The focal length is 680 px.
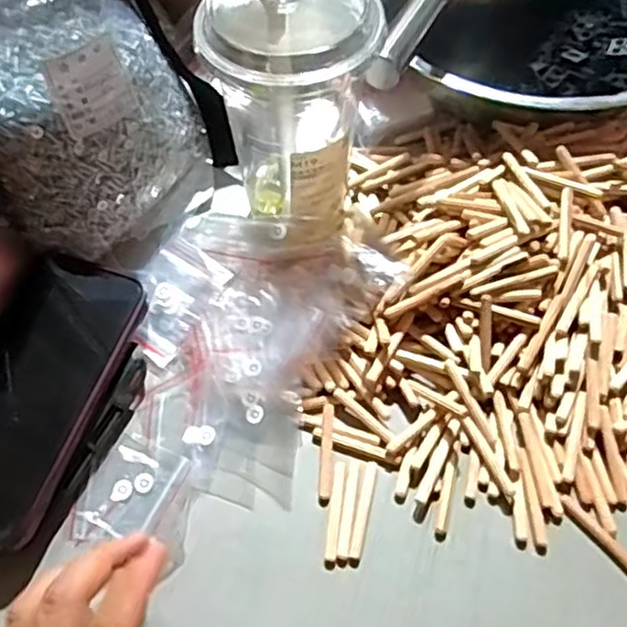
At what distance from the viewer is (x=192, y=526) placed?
0.36 meters

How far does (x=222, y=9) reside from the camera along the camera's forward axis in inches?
12.86

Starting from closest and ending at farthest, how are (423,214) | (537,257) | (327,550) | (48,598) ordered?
(48,598), (327,550), (537,257), (423,214)

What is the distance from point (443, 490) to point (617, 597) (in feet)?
0.30

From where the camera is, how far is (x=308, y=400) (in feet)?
1.27

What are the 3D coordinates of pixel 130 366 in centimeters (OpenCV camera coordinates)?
(-10.5, 3.0, 38.8)

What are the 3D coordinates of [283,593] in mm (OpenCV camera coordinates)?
(-15, 138, 347)

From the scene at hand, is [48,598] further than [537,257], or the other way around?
[537,257]

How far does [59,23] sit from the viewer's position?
14.46 inches

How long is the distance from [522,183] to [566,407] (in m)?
0.13

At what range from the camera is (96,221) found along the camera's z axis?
1.336 feet

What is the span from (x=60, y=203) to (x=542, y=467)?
1.001ft

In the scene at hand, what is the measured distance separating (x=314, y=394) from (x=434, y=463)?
7.4 cm

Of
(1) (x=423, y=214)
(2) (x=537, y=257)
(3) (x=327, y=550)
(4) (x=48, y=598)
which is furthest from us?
(1) (x=423, y=214)

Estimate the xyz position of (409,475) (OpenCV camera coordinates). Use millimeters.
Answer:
(50, 85, 371)

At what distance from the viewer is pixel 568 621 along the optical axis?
343 mm

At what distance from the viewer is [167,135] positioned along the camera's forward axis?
416mm

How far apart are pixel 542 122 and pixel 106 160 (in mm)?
285

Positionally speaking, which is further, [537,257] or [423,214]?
[423,214]

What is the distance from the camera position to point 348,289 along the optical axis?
40.7 cm

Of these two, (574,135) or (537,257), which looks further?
(574,135)

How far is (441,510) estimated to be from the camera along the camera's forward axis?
36.5cm

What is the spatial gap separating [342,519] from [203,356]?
0.398 feet
